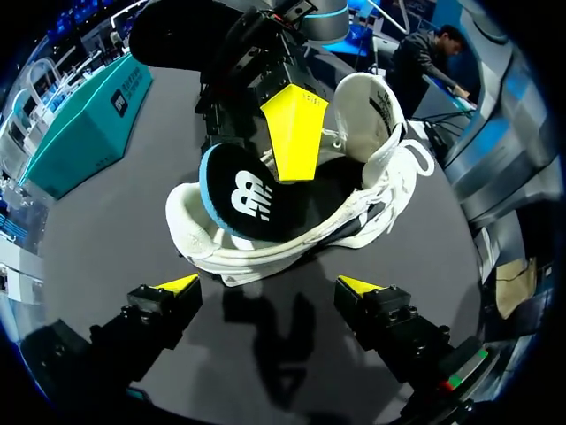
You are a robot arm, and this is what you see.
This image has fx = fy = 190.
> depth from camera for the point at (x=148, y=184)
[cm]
23.5
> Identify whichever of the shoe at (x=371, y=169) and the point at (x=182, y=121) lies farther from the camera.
point at (x=182, y=121)
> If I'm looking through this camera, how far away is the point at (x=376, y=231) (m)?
0.187
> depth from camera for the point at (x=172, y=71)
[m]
0.402
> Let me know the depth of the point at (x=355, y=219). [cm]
14.1
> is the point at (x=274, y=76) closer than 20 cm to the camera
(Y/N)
Y
